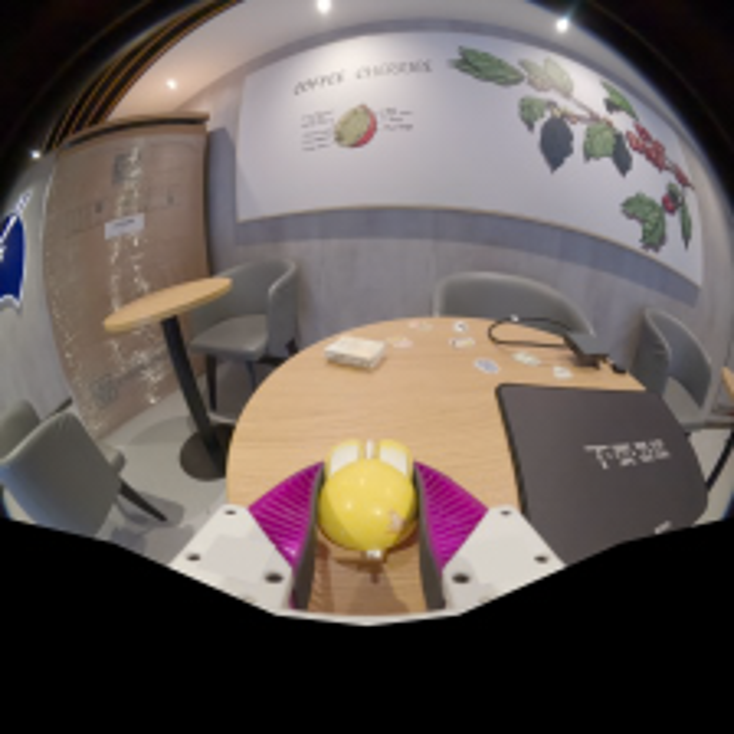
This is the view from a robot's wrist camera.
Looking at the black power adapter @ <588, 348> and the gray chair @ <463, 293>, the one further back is the gray chair.
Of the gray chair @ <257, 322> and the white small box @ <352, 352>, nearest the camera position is the white small box.
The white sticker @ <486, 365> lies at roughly 14 inches from the camera.
